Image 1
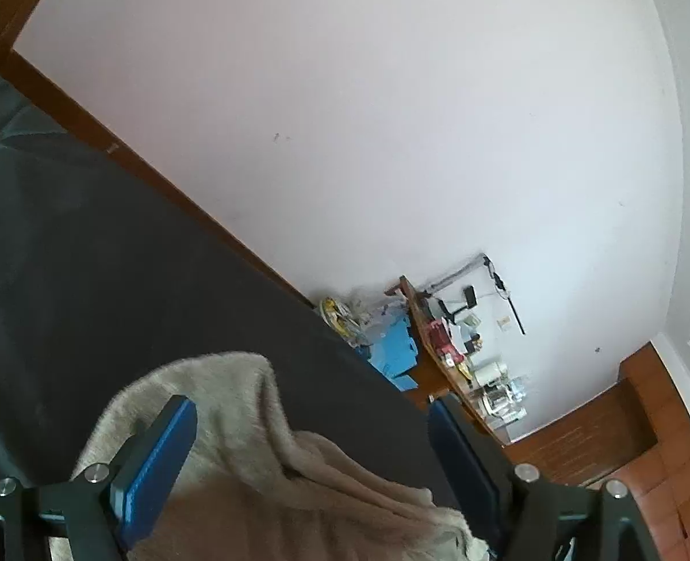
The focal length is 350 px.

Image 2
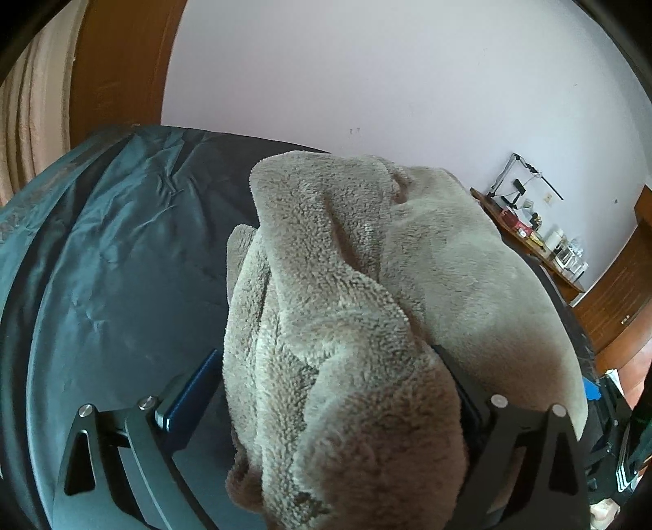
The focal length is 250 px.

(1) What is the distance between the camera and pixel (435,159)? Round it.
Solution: 5 ft
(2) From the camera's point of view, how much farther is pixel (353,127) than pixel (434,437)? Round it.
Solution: 4 ft
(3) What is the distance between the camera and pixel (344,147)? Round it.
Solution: 5 ft
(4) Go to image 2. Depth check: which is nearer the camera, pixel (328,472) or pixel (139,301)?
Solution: Pixel (328,472)
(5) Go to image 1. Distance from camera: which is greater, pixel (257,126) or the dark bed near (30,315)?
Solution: Pixel (257,126)
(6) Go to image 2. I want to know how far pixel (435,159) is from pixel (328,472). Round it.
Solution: 6 ft
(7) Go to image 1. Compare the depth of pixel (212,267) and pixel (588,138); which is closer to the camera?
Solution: Pixel (212,267)
